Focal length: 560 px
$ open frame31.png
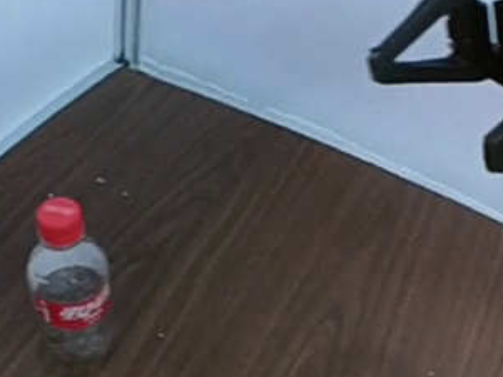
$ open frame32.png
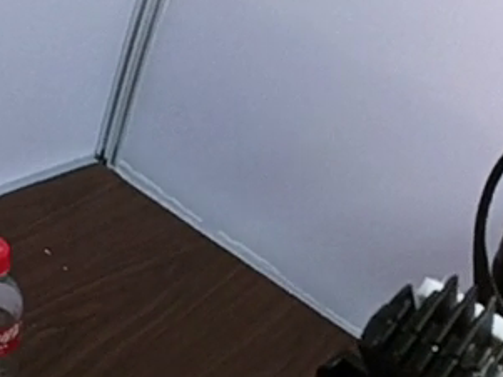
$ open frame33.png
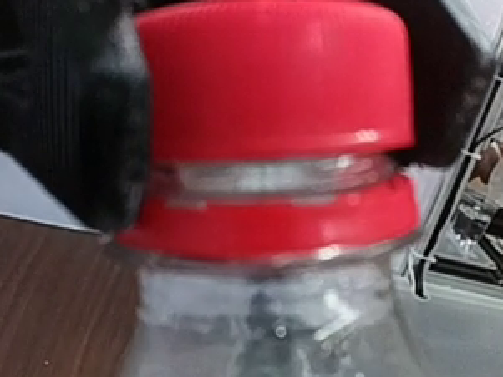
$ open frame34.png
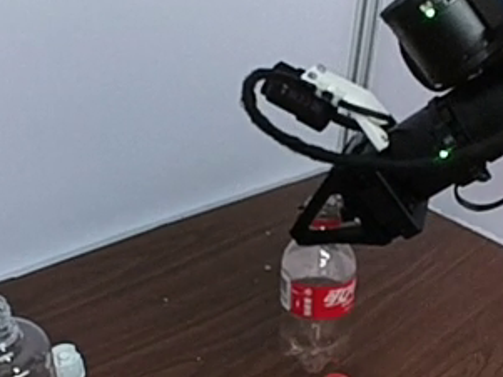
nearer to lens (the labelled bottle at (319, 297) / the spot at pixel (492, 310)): labelled bottle at (319, 297)
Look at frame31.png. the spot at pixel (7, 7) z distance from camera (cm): 58.2
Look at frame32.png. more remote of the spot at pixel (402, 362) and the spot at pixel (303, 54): spot at pixel (303, 54)
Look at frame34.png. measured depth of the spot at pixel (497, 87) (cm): 32.1
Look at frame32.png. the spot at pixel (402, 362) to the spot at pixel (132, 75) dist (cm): 81.1
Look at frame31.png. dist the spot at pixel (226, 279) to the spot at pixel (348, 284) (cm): 12.3
